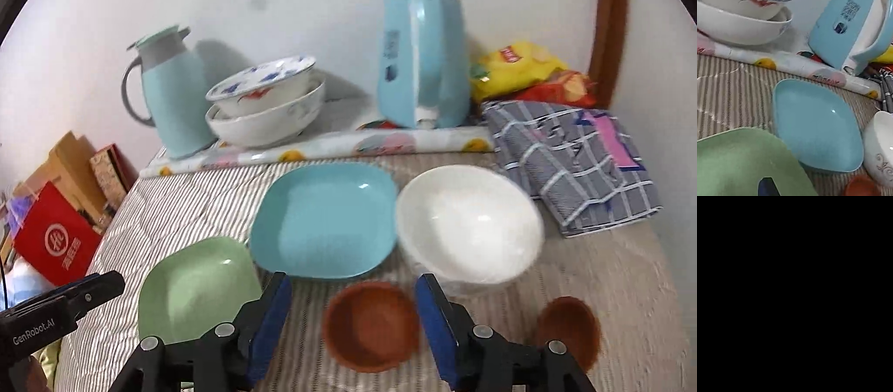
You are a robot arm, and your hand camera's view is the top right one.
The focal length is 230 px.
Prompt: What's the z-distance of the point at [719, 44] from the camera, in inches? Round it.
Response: Close to 13 in.

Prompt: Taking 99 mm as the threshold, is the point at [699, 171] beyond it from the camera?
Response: Yes

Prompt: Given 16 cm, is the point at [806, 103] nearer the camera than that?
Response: No

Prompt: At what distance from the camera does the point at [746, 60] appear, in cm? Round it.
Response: The depth is 34 cm.

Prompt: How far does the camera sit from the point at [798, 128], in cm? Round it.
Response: 31 cm, roughly.

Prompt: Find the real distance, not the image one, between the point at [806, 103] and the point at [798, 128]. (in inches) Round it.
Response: My estimate is 2 in.

